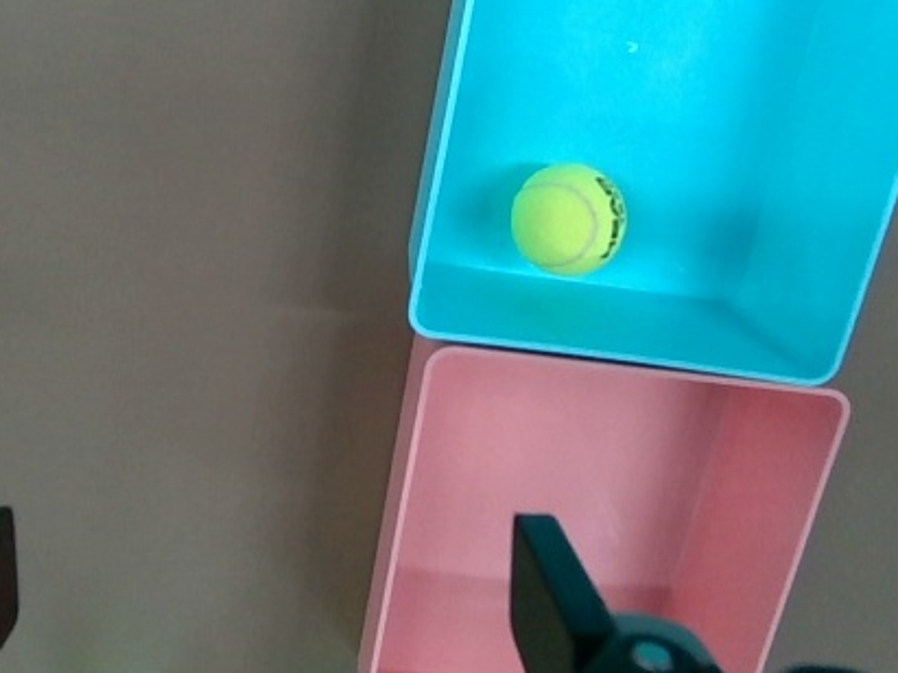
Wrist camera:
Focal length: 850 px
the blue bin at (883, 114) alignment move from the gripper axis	0.31 meters right; 0.08 meters up
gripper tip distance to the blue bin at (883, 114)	0.43 meters
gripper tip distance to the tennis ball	0.35 meters
